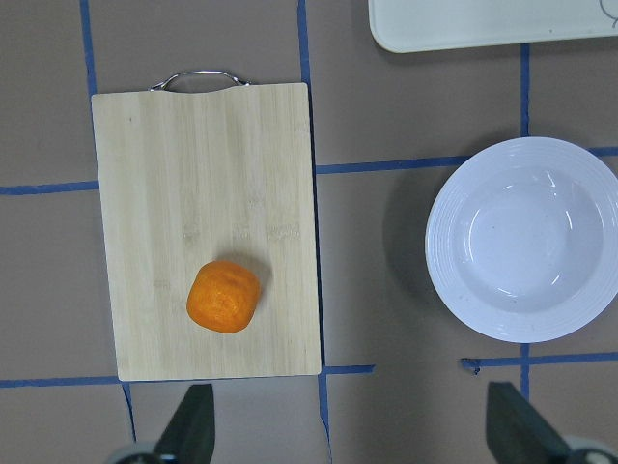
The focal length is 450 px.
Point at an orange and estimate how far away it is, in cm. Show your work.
Location: (224, 295)
Opposite edges: (212, 328), (235, 264)
Size in the image = sqrt((235 - 212)**2 + (328 - 264)**2) = 68 px
Actual size ~ 7.0 cm
Depth = focal length * actual size / size in the image = 450 * 7.0 / 68 = 46.3 cm
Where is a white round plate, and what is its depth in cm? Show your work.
Location: (522, 236)
Opposite edges: (521, 138), (521, 341)
Size in the image = 341 - 138 = 203 px
Actual size ~ 22.0 cm
Depth = focal length * actual size / size in the image = 450 * 22.0 / 203 = 48.8 cm
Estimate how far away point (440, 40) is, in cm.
48.4
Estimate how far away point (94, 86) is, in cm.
50.1
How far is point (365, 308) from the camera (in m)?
0.526
